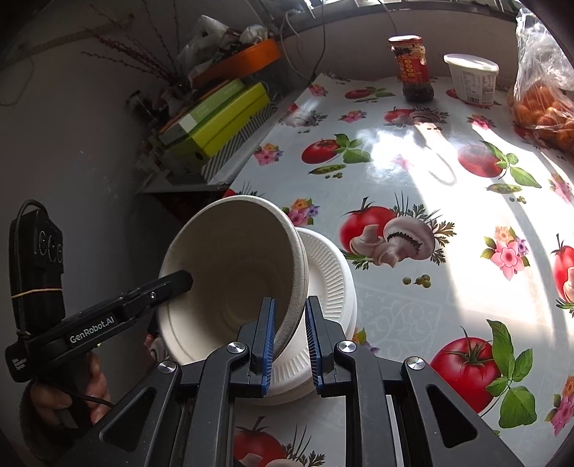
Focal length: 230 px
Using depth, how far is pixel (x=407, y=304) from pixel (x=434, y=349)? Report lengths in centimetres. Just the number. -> 4.6
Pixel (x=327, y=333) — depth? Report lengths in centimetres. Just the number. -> 8.7
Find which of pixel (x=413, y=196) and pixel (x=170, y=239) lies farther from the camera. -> pixel (x=170, y=239)
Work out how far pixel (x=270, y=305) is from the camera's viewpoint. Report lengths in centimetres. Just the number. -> 11.1
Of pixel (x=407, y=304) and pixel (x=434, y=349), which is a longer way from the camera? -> pixel (x=407, y=304)
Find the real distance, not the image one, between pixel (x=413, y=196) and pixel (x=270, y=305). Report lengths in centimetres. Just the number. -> 20.1
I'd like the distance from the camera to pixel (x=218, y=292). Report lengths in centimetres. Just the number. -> 18.6
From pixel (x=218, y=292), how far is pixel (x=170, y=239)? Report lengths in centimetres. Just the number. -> 101.3
